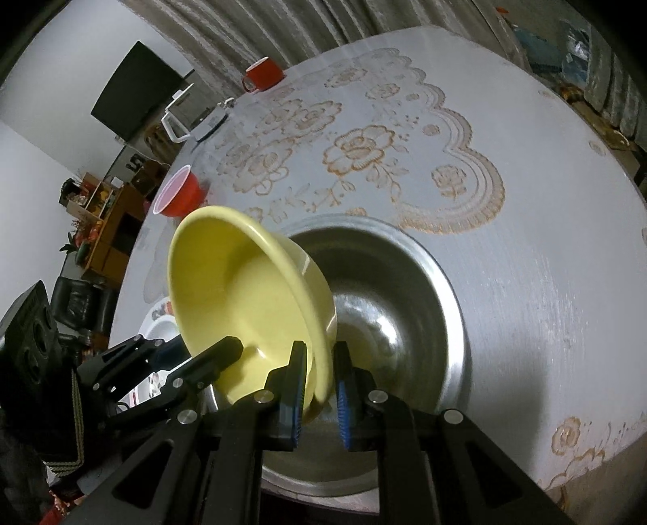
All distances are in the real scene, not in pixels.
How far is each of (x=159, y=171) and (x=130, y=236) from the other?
0.902 meters

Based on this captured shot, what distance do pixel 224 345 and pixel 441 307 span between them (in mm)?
123

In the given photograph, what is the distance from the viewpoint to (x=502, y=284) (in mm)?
139

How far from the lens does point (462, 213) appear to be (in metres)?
0.171

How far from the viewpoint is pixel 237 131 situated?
1.570ft

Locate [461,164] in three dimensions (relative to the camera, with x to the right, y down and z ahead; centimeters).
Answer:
(13.4, -10.9, 18.6)

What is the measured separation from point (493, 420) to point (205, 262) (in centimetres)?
20.7

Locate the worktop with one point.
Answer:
(546,250)

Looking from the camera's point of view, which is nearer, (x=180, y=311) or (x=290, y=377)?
(x=290, y=377)

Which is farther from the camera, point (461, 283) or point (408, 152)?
point (408, 152)

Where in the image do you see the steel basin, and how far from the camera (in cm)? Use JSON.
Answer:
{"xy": [404, 291], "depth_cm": 13.9}

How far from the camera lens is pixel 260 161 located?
353 mm

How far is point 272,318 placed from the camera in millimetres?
143

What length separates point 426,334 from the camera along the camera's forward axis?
0.412ft

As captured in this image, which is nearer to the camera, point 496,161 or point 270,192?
point 496,161

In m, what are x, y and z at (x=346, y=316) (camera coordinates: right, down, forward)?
(0.021, 0.025, 0.176)

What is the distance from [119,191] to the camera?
218.9 cm

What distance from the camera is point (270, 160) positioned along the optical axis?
0.338 metres

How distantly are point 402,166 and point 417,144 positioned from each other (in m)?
0.037
